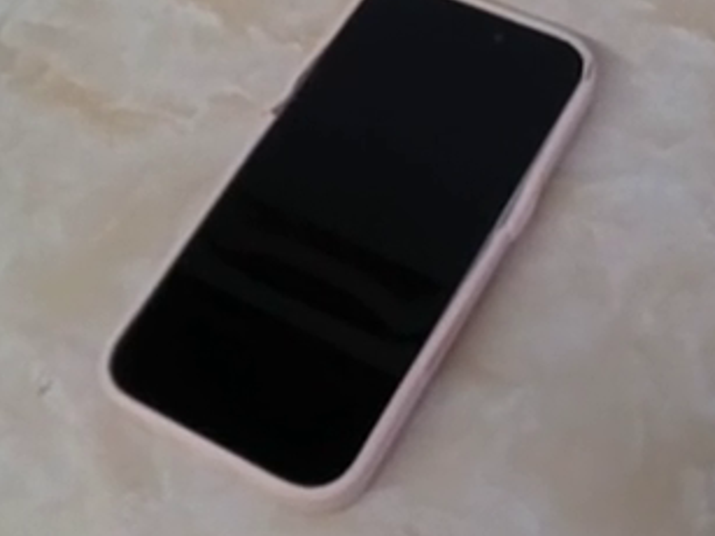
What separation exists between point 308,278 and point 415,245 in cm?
2.8

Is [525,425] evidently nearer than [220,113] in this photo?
Yes

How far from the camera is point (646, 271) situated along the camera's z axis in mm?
304

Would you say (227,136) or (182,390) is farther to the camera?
(227,136)

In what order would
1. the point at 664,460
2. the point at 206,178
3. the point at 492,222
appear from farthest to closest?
the point at 206,178, the point at 492,222, the point at 664,460

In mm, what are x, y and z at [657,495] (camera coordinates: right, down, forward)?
(72, 54, 275)

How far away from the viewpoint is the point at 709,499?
273mm

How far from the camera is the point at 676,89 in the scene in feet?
1.083

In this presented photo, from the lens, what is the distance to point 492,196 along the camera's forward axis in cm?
30.4

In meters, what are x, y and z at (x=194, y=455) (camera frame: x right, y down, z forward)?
(-0.041, 0.046, 0.292)

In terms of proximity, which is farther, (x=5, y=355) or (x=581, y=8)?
(x=581, y=8)

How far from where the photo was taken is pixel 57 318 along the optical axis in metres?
0.315

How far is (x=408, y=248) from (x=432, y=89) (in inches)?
1.96

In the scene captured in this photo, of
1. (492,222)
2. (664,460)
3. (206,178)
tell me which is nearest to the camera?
(664,460)

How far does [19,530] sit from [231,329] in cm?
7.3

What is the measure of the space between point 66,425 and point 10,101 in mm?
109

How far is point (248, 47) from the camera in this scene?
13.85 inches

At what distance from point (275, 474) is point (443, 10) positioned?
0.143 meters

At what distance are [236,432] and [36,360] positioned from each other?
6.4cm

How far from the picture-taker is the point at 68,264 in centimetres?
32.2

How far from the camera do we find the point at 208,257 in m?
0.306

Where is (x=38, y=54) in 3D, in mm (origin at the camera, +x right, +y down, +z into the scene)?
(-99, -66, 359)

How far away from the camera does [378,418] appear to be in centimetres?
27.9
